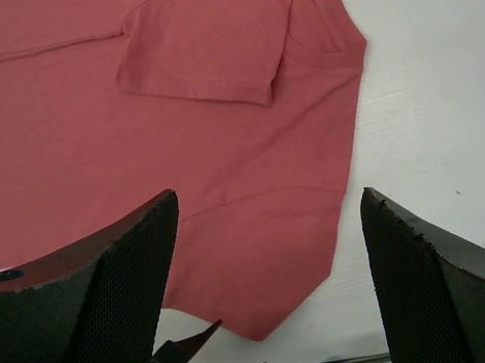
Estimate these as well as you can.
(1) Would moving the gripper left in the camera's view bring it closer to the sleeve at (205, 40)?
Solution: Yes
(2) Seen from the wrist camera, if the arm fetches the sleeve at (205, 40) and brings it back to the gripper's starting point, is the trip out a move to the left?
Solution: Yes
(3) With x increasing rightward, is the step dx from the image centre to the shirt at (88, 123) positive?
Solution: No
